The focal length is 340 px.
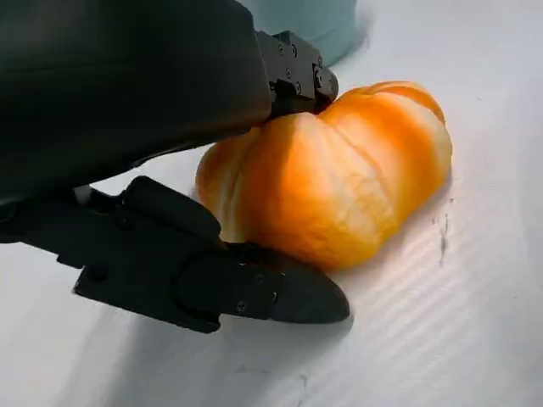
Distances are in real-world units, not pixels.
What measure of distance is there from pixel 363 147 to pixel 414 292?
53 mm

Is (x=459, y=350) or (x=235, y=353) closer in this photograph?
(x=459, y=350)

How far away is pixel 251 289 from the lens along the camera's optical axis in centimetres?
9.2

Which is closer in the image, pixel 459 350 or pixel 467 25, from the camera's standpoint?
pixel 459 350

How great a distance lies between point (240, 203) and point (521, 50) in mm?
167

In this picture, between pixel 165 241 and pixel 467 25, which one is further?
pixel 467 25

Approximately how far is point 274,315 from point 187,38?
75 mm

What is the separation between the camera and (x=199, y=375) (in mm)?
123

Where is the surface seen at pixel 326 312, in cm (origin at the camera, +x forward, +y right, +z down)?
(10.5, 1.6, 3.4)

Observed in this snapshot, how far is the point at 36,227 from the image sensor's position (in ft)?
0.229

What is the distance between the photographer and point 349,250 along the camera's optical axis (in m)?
0.107

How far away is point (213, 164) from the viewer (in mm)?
129

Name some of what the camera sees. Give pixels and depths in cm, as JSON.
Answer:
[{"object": "bread", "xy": [339, 187], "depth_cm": 10.4}]

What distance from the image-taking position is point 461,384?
0.093 m

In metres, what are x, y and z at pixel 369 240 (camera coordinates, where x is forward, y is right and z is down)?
(0.108, 0.030, 0.012)

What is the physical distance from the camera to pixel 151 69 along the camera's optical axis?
0.063 m

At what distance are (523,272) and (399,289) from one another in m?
0.038

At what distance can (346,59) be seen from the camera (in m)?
0.223
